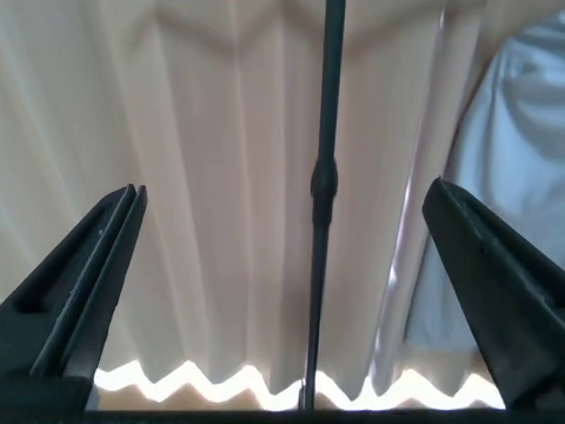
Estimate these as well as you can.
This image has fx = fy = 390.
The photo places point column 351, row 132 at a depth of 69 centimeters.
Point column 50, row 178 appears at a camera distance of 74 centimeters.
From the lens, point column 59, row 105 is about 64 centimeters away.
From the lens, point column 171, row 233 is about 83 centimeters away.
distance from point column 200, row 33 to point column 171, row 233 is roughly 43 centimeters
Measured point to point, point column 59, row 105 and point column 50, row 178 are 17 centimeters apart.
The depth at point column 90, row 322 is 11 centimeters.
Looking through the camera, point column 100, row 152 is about 71 centimeters away.
